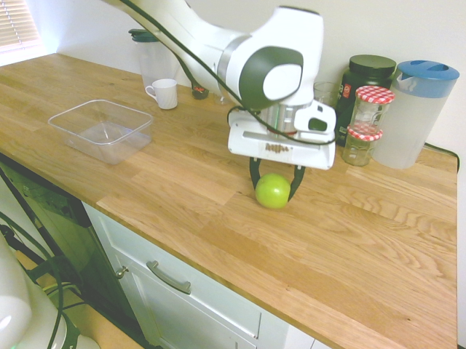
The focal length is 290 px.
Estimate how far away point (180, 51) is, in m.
0.410
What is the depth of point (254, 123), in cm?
51.2
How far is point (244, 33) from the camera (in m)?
0.383
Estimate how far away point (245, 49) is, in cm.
35.8
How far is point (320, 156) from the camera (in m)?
0.513
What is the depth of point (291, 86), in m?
0.393
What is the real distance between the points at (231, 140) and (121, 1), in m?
0.324
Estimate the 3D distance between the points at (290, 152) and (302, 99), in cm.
10.9
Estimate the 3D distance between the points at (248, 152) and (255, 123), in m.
0.062
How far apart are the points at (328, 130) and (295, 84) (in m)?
0.114
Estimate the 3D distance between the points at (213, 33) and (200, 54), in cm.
3.5
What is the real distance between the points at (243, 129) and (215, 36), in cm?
17.1
